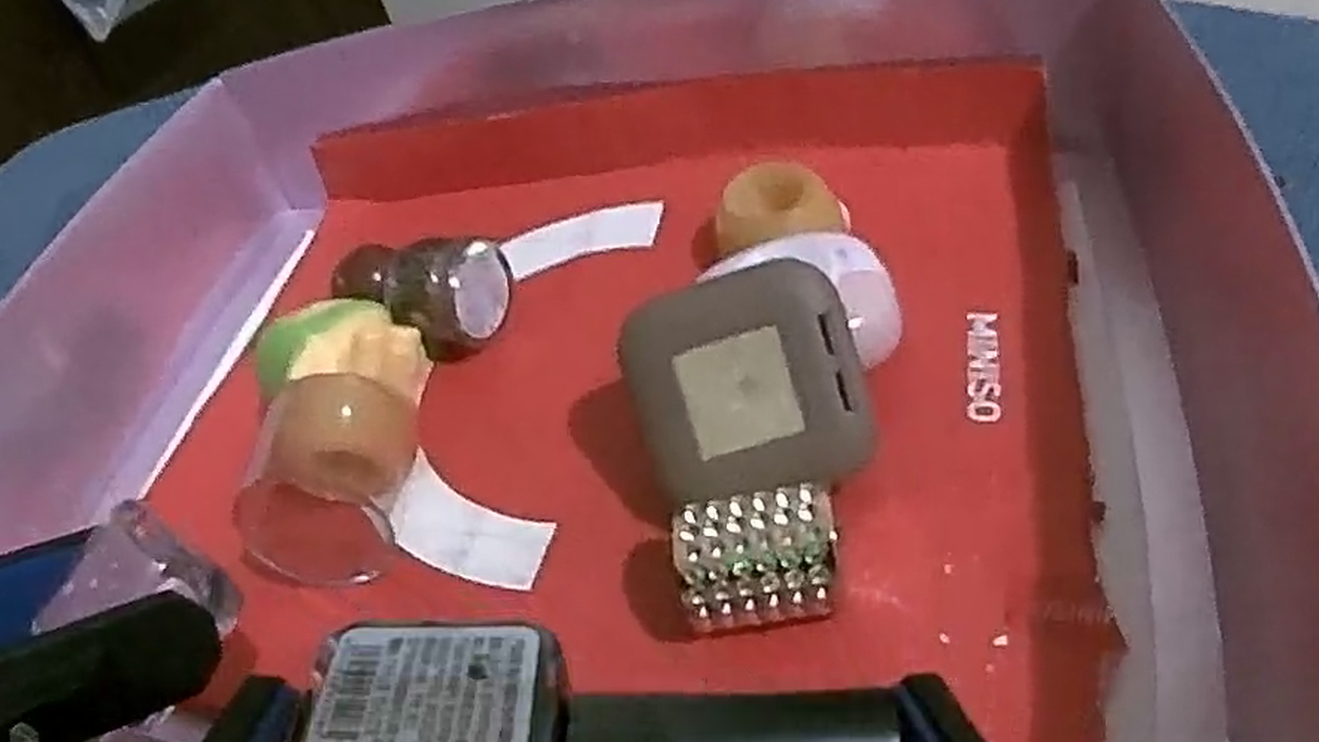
Check whether the width of the studded gold cylinder near column 757, row 560 is under 50 mm. yep
distance from camera to the studded gold cylinder near column 757, row 560? [millimeters] Reply in plain English. The depth is 163 mm.
